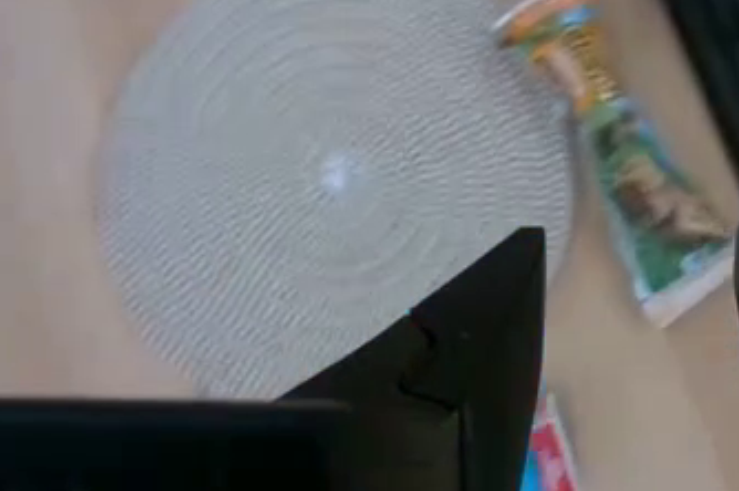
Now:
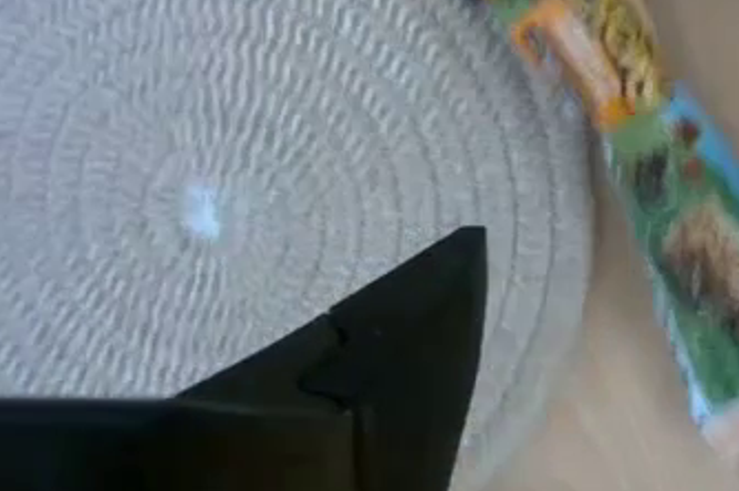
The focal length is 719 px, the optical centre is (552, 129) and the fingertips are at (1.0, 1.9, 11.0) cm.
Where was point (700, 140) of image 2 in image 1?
[635, 122]
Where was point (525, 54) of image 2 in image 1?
[536, 73]
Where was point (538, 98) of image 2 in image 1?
[542, 101]
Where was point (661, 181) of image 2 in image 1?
[612, 142]
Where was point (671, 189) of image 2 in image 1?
[618, 148]
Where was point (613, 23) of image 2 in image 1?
[586, 53]
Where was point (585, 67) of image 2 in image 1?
[571, 77]
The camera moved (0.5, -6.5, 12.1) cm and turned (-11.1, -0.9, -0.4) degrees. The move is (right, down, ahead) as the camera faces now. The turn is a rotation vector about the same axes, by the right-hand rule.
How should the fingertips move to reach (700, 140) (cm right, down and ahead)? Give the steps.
Same point in image 1: (635, 122)
Lens distortion: small
Without the rotation = (635, 122) rotated by (11.1, 0.9, 0.4) degrees = (649, -19)
Disparity in y = -19 − 140 = -159 px
Pixels from centre = -19 − 129 = -148 px
Depth = (focal length × move down − pixels from centre × move ahead) / disparity = (719 × (-6.5) − (-148) × 12.1) / (-159) = (-4673.5 − (-1790.8)) / (-159) = -2882.7 / (-159) = 18.1 cm
Right of the camera = (x − centre x) × depth / focal length = (700 − 552) × 18.1 / 719 = 3.7 cm
Down from the camera = (y − centre y) × depth / focal length = (140 − 129) × 18.1 / 719 = 0.3 cm
From the fingertips = (right, down, depth) − fingertips = (3.7, 0.3, 18.1) − (1.0, 1.9, 11.0) = (2.7, -1.6, 7.1) cm
Between the fingers? no
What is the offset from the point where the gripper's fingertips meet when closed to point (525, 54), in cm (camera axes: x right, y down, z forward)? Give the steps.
Same point in image 1: (536, 73)
Lens distortion: small
Without the rotation = (536, 73) rotated by (11.1, 0.9, 0.4) degrees = (548, -71)
Disparity in y = -71 − 54 = -125 px
Pixels from centre = -71 − 129 = -200 px
Depth = (focal length × move down − pixels from centre × move ahead) / disparity = (719 × (-6.5) − (-200) × 12.1) / (-125) = (-4673.5 − (-2420)) / (-125) = -2253.5 / (-125) = 18.0 cm
Right of the camera = (x − centre x) × depth / focal length = (525 − 552) × 18.0 / 719 = -0.7 cm
Down from the camera = (y − centre y) × depth / focal length = (54 − 129) × 18.0 / 719 = -1.9 cm
From the fingertips = (right, down, depth) − fingertips = (-0.7, -1.9, 18.0) − (1.0, 1.9, 11.0) = (-1.7, -3.8, 7.0) cm
Between the fingers? no
